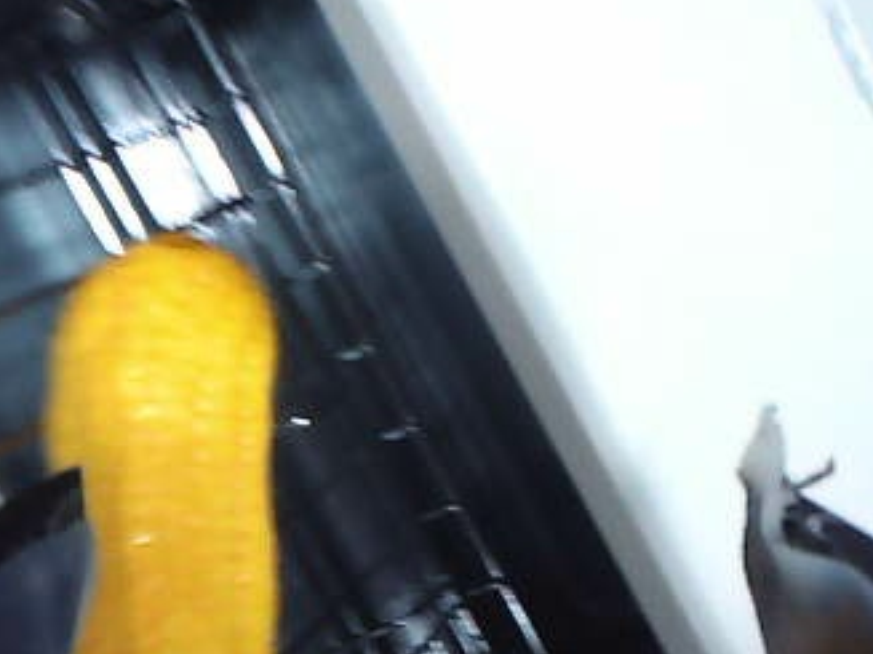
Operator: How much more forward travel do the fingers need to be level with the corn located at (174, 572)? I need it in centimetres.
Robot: 5.7
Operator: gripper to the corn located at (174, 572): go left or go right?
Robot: left
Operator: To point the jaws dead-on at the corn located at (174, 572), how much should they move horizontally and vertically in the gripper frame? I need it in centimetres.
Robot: left by 4.3, down by 4.9
